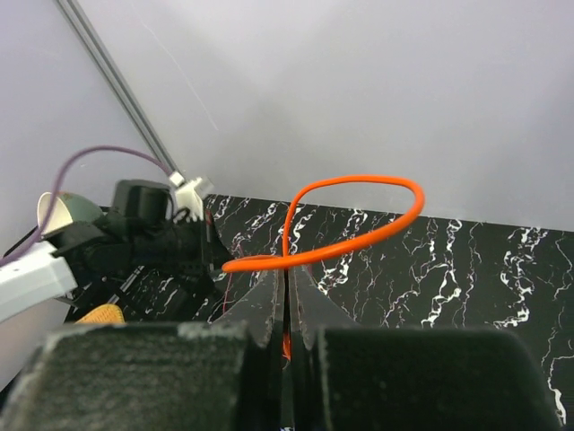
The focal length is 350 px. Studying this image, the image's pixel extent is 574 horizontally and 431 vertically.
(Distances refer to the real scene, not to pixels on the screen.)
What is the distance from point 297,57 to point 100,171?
559 mm

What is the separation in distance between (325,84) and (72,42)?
22.55 inches

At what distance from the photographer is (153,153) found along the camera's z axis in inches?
38.72

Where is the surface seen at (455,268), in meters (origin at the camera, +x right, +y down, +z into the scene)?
(0.321, 0.096, 0.681)

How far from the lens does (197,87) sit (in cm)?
77.6

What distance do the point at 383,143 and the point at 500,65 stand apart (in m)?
0.233

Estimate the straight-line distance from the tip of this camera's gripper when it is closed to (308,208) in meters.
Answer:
0.770

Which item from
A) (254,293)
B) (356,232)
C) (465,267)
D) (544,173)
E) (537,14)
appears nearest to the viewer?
(254,293)

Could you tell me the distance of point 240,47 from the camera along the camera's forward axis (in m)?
0.662

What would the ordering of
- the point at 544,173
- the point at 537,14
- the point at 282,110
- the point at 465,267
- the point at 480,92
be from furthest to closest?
1. the point at 282,110
2. the point at 465,267
3. the point at 544,173
4. the point at 480,92
5. the point at 537,14

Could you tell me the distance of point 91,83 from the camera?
809 mm

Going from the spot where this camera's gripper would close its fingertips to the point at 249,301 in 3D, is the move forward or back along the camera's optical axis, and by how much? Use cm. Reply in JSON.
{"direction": "back", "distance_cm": 5.3}

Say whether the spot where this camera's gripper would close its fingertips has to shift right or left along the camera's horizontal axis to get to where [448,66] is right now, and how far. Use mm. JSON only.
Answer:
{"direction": "right", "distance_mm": 249}

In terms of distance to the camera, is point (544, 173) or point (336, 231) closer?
point (544, 173)

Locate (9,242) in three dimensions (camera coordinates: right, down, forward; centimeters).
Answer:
(-57.2, 4.8, 70.6)

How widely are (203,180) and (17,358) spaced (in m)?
0.585

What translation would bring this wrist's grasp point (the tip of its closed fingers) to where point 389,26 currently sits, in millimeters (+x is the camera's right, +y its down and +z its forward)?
(154, -315, 385)

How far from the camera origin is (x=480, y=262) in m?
0.675

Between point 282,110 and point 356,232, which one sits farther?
point 356,232

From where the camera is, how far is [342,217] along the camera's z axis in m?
0.859

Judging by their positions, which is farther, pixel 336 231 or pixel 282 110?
pixel 336 231

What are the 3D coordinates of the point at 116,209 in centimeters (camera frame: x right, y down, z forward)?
(-23.8, -1.3, 47.6)

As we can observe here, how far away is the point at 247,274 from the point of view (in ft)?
2.668

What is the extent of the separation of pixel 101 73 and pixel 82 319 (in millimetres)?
571

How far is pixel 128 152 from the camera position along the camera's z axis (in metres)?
0.884

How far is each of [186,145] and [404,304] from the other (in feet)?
2.223

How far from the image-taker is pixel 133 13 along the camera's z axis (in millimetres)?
701
